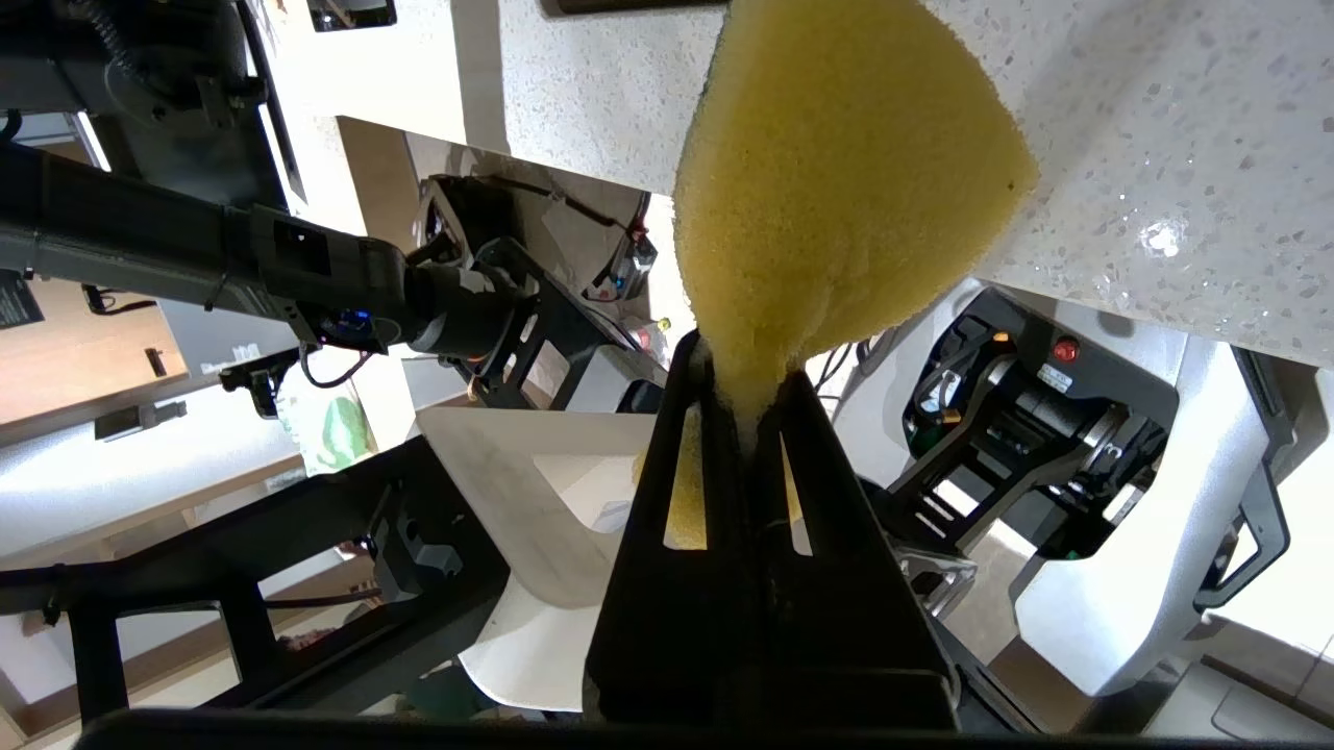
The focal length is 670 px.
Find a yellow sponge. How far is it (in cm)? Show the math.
Pixel: (859, 173)
Opposite edges: (678, 255), (971, 55)
Size in pixels = sqrt((971 - 678)**2 + (255 - 55)**2) = 355 px
Physical size ~ 5.1 cm
Depth = focal length * physical size / size in pixels = 670 * 5.1 / 355 = 9.6 cm
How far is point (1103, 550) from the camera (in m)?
0.854
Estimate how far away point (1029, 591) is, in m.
0.960
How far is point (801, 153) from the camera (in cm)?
9.6
